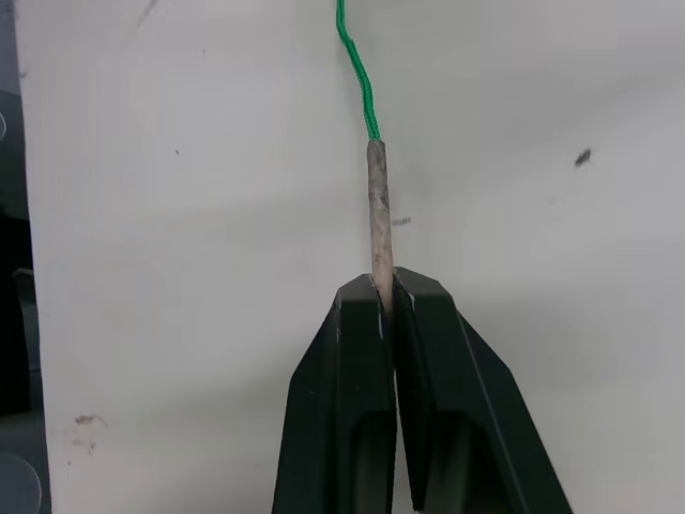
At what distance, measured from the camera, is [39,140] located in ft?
0.412

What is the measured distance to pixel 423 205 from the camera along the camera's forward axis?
0.118 metres

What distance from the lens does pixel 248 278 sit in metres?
0.113

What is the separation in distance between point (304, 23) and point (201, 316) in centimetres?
10.0

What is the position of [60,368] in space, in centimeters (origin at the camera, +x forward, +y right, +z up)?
(10.6, -7.2, -2.9)

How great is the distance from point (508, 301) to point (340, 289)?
53 mm

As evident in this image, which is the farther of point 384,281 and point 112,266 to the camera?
point 112,266

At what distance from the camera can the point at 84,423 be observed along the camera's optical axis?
102 millimetres

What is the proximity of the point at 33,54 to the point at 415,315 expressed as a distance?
0.493 ft

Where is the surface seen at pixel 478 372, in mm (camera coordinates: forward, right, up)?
(64, 21, -18)

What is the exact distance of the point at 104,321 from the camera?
0.110 m

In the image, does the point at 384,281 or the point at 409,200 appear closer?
the point at 384,281

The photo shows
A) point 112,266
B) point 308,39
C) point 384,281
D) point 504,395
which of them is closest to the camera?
point 504,395

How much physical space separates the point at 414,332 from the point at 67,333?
0.304ft

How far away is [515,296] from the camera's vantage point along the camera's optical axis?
0.368 ft

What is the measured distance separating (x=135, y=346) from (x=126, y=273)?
20mm

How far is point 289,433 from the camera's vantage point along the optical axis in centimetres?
6.1

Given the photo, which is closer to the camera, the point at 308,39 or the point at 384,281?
the point at 384,281

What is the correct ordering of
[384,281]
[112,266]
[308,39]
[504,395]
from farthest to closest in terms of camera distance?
[308,39]
[112,266]
[384,281]
[504,395]

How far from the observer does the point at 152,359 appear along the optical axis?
10.7 centimetres

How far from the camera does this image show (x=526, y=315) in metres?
0.111

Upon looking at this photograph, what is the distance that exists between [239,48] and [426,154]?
0.232 ft

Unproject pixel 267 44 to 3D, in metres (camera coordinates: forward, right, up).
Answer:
(0.137, -0.025, 0.068)
